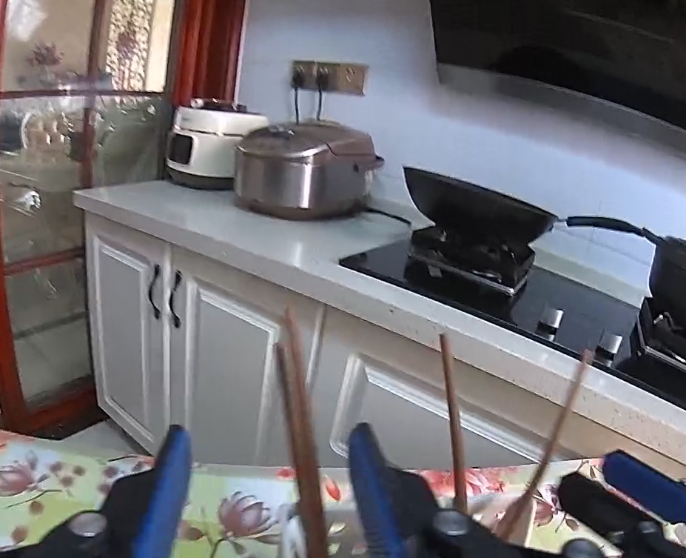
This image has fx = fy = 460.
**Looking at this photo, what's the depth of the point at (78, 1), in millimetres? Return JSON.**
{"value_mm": 971}

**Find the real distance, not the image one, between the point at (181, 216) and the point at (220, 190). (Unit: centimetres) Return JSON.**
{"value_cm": 31.2}

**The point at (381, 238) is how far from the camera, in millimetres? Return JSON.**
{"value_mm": 954}

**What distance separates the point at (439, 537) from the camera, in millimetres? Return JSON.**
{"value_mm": 77}

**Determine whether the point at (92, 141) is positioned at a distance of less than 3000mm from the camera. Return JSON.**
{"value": true}

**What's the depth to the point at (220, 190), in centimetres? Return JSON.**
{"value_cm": 119.7}

